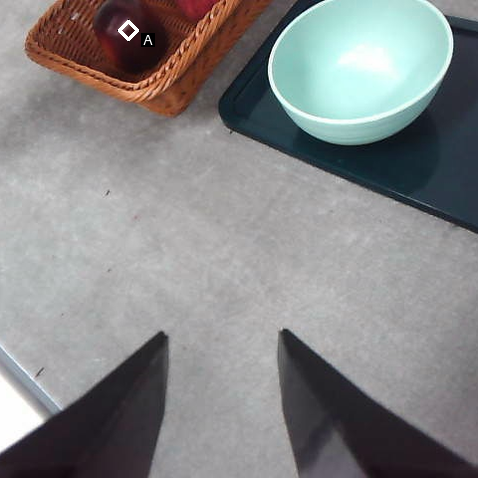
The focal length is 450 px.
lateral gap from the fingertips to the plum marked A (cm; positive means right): -8
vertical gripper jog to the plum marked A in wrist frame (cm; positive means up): +10
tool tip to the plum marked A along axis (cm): 34
